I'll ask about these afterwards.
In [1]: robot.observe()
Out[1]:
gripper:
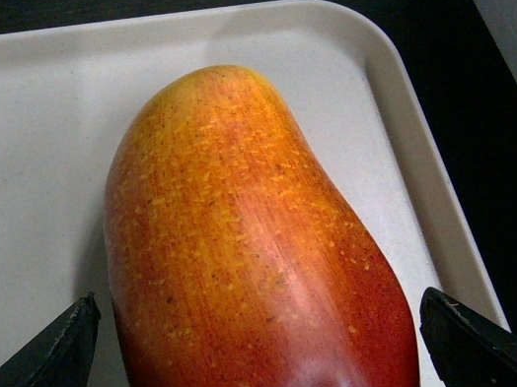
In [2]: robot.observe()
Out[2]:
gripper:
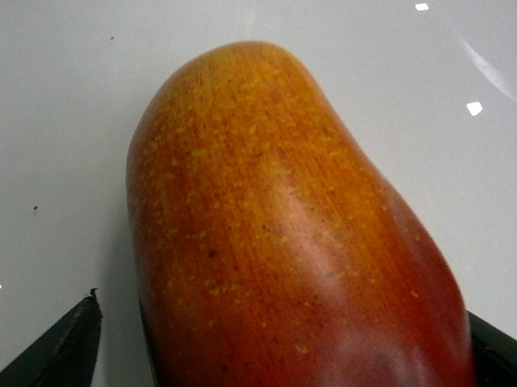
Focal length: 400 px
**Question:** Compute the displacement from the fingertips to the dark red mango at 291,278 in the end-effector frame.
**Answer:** right by 0.1 in, up by 1.2 in, back by 1.0 in

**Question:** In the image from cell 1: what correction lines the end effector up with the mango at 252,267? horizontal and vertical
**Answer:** left by 0.1 in, up by 1.1 in

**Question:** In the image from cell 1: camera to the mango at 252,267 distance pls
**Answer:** 2.8 in

